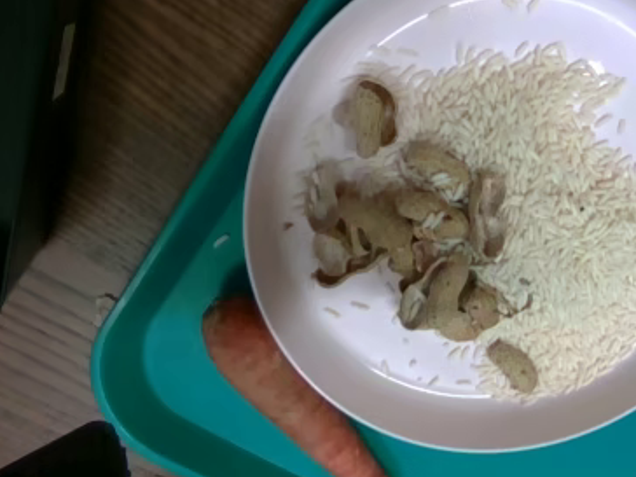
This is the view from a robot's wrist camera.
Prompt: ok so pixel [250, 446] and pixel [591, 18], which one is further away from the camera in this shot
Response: pixel [250, 446]

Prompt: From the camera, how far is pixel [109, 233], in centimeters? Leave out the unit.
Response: 22

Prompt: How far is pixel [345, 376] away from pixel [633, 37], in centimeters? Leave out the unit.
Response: 16

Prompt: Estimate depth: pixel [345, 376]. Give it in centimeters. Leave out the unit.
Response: 22

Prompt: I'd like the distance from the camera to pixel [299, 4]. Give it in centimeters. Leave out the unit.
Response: 19

